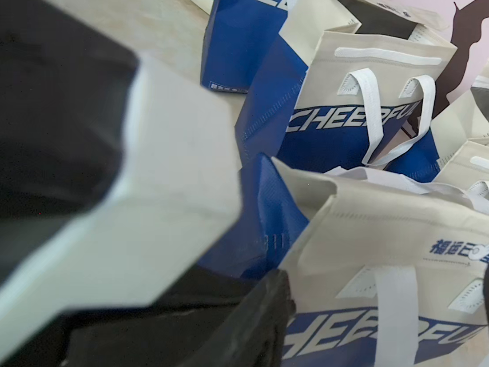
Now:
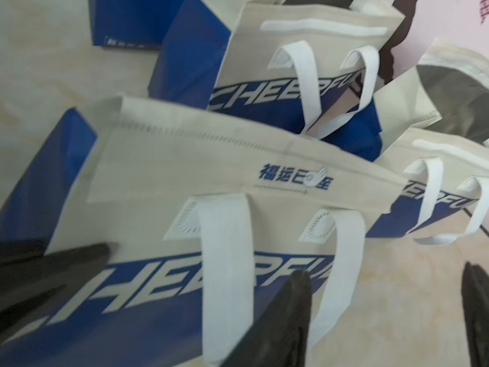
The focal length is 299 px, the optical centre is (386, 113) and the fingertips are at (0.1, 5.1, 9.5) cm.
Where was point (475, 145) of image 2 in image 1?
out of view
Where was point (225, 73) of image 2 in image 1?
[302, 98]
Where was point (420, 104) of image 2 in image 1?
[477, 125]
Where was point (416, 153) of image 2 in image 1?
[476, 174]
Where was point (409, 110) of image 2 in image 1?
[465, 132]
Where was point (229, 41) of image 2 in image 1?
[306, 74]
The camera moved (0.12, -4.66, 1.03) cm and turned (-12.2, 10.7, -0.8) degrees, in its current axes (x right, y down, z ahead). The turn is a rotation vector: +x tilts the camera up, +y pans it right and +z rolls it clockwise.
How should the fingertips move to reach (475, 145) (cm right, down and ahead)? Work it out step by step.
Same point in image 1: out of view, so can't triangulate
Depth by eye: about 32.5 cm
Right of the camera: about 9.8 cm
Down from the camera: about 3.2 cm
From the fingertips = (right, down, depth) - fingertips = (9.8, 3.2, 32.5) - (0.1, 5.1, 9.5) = (9.7, -1.9, 23.0) cm
Between the fingers? no
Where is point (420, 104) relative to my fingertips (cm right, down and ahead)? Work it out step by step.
Same point in image 1: (477, 125)
Lens distortion: small
Without the rotation = (477, 125) rotated by (12.2, -10.7, 0.8) degrees = (420, 62)
Parallax in y = 62 - 104 = -42 px
Pixels from centre = 62 - 113 = -51 px
Depth = (focal length * move down - pixels from centre * move ahead) / parallax = (299 * (-4.66) - (-51) * 1.03) / (-42) = (-1393.34 - (-52.53)) / (-42) = -1340.81 / (-42) = 31.9 cm
Right of the camera = (x - centre x) * depth / focal length = (420 - 386) * 31.9 / 299 = 3.6 cm
Down from the camera = (y - centre y) * depth / focal length = (104 - 113) * 31.9 / 299 = -1.0 cm
From the fingertips = (right, down, depth) - fingertips = (3.6, -1.0, 31.9) - (0.1, 5.1, 9.5) = (3.5, -6.1, 22.4) cm
Between the fingers? no
